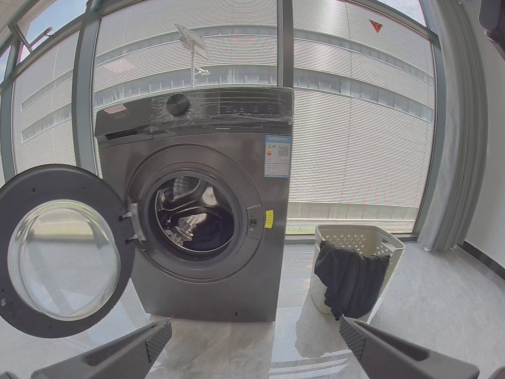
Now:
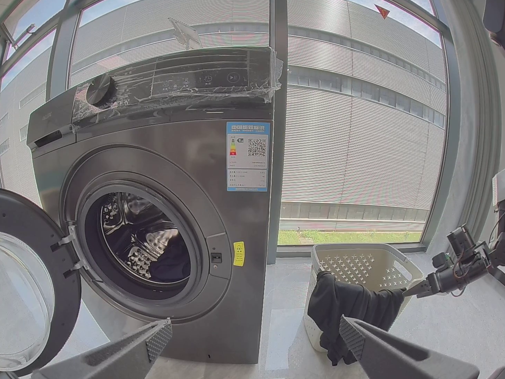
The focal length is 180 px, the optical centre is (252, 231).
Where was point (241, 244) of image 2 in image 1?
[271, 212]
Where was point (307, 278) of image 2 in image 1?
[311, 258]
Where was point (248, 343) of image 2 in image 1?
[269, 298]
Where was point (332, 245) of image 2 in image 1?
[331, 226]
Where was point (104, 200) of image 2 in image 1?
[166, 184]
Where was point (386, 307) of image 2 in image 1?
[374, 268]
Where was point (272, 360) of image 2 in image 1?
[286, 319]
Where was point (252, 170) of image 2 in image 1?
[280, 164]
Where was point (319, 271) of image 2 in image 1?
[321, 241]
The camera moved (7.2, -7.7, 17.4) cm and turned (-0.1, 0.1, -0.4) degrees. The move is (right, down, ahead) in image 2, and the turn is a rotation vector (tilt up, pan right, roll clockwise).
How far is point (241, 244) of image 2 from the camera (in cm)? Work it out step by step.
Same point in image 1: (271, 212)
Lens distortion: small
Corrected for the turn = (271, 212) rotated by (0.1, -0.1, 0.4) degrees = (271, 212)
Parallax in y = 212 - 244 = -32 px
Pixels from centre = 212 - 231 = -19 px
Depth = (focal length * move down - pixels from centre * move ahead) / parallax = (180 * (-7.7) - (-19) * 17.4) / (-32) = (-1386 - (-330.6)) / (-32) = -1055.4 / (-32) = 33.0 cm
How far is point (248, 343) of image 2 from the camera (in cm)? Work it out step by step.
Same point in image 1: (269, 298)
Lens distortion: too large to triangulate
Estimated depth ~ 47.5 cm
